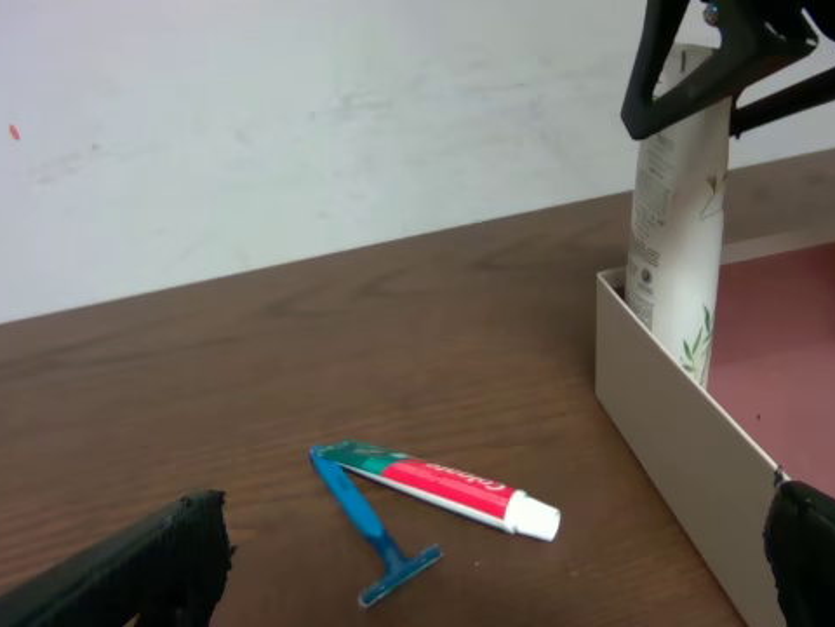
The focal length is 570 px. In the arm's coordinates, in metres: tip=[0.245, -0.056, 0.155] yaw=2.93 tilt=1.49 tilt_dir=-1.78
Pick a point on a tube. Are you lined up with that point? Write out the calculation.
Tube: pixel (456, 490)
Spot straight below the gripper: below the image
Gap right in the image ≈ -0.025 m
Gap up in the image ≈ 0.141 m
Image right, in the arm's axes = (cos(yaw), sin(yaw)) = (cos(2.93), sin(2.93)) = (-0.978, 0.210)
Image up, in the arm's axes = (-sin(yaw), cos(yaw)) = (-0.210, -0.978)
Move = gap right * image right + gap up * image up = -0.025 * (-0.978, 0.210) + 0.141 * (-0.210, -0.978) = (-0.005, -0.143) m
New position = tip + move = (0.245, -0.056) + (-0.005, -0.143) = (0.240, -0.199) m
Distance to move = sqrt((-0.005)^2 + (-0.143)^2) = 0.143 m
Lined up (within 0.02 m)? 0.143 >= 0.02, so no
